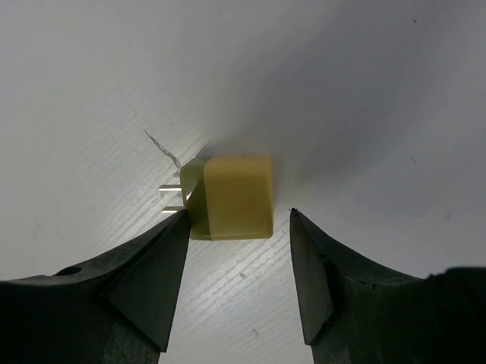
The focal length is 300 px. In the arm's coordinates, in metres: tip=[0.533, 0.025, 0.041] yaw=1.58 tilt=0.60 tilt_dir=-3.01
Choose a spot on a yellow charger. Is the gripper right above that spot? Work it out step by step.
Yellow charger: pixel (226, 191)
Where the gripper would land: (238, 217)
Offset right in the image ≈ -0.004 m
Offset up in the image ≈ 0.015 m
Image right, in the arm's axes = (cos(yaw), sin(yaw)) = (cos(1.58), sin(1.58)) = (-0.009, 1.000)
Image up, in the arm's axes = (-sin(yaw), cos(yaw)) = (-1.000, -0.009)
Move = offset right × image right + offset up × image up = -0.004 × (-0.009, 1.000) + 0.015 × (-1.000, -0.009) = (-0.015, -0.004) m
Target = tip + move = (0.533, 0.025) + (-0.015, -0.004) = (0.518, 0.021) m
Length of the move = √((-0.015)² + (-0.004)²) = 0.016 m
Lined up (within 0.02 m)? 0.016 < 0.02, so yes
